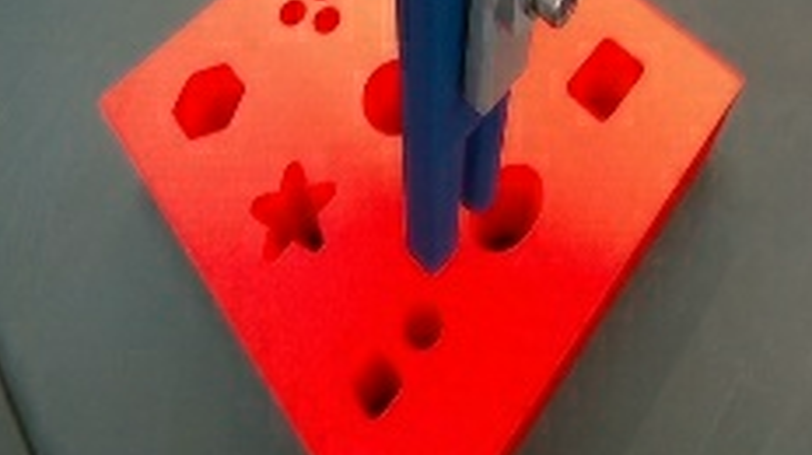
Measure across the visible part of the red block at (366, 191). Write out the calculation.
Physical span ~ 23.8 cm
Opposite edges: (155, 52), (587, 338)
Span in pixels = sqrt((587 - 155)**2 + (338 - 52)**2) = 518 px
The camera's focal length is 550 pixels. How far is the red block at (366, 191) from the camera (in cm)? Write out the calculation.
Distance = focal length * physical span / span in pixels = 550 * 23.8 / 518 = 25.3 cm
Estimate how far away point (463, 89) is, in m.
0.14
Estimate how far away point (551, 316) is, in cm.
21.9
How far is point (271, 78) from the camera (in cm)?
27.7
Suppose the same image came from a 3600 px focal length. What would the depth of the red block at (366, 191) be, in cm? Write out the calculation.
Distance = focal length * physical span / span in pixels = 3600 * 23.8 / 518 = 165.4 cm
